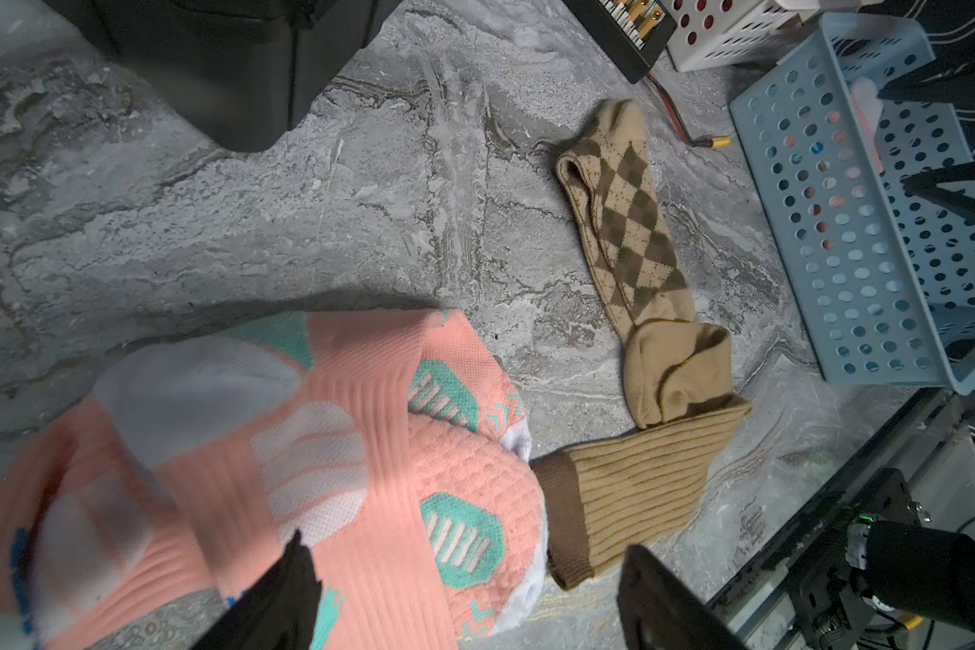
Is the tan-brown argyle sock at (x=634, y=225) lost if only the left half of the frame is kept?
yes
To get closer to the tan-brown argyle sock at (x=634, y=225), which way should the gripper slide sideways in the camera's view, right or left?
right
